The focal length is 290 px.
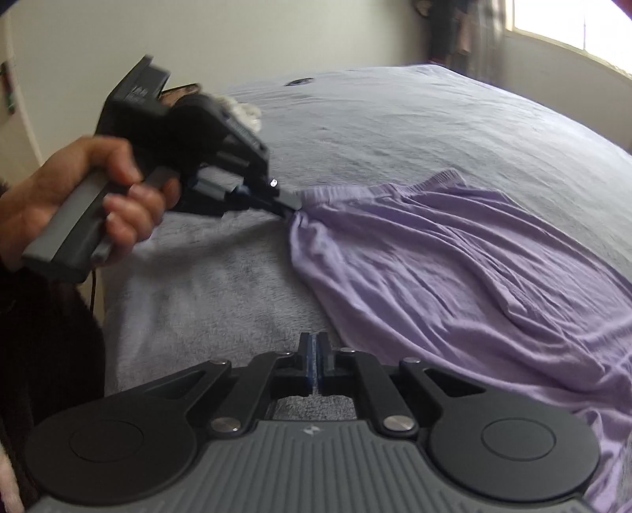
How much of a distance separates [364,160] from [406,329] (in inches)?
11.23

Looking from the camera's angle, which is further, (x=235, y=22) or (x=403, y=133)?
(x=235, y=22)

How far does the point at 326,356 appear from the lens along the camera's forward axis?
0.10 metres

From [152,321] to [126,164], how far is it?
12.6 cm

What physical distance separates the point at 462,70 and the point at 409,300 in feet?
8.76

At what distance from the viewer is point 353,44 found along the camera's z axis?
63.63 inches

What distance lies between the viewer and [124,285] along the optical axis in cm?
24.3

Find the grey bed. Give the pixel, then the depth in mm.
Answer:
(395, 126), 500 mm

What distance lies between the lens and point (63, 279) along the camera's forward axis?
0.419 feet

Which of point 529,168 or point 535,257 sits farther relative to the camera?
point 529,168

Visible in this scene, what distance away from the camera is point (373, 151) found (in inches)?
16.15

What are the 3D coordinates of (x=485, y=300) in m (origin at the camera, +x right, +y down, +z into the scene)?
(0.137, 0.027, 0.203)

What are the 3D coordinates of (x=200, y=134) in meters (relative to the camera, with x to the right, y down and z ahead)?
(-0.079, -0.094, 0.182)

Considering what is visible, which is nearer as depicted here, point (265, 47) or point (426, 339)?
point (426, 339)

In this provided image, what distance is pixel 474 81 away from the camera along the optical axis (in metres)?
1.10

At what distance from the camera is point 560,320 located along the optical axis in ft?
0.59

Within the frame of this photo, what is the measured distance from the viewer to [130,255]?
275 mm

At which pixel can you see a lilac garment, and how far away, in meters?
(454, 257), 0.235 meters

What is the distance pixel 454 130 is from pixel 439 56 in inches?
88.41
